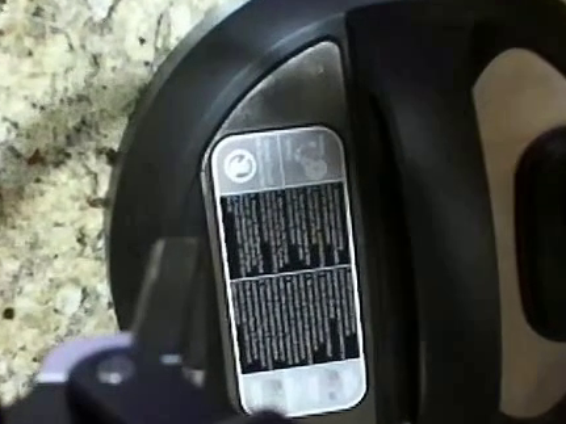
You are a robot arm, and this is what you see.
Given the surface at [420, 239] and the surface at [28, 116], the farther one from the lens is the surface at [28, 116].
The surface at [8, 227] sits 37.1cm from the camera.
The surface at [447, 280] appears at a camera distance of 30.1cm.
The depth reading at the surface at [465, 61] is 32.1cm.
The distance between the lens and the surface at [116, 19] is 36.3cm.
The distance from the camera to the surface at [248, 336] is 34.3cm.
